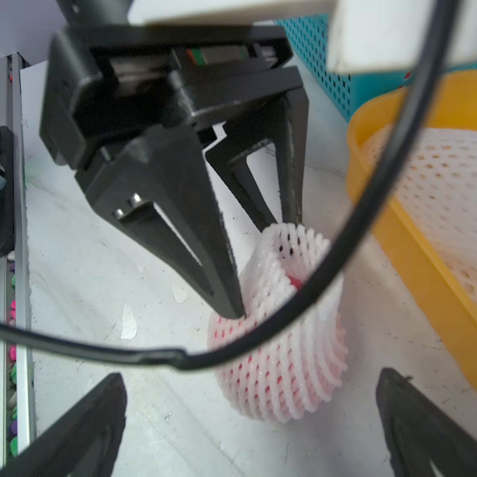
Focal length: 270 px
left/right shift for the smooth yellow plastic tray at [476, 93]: right: 200 mm
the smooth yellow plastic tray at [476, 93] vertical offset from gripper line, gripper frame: up: 85 mm
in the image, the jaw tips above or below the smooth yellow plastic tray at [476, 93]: below
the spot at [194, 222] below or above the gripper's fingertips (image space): above
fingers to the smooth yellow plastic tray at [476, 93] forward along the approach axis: 201 mm
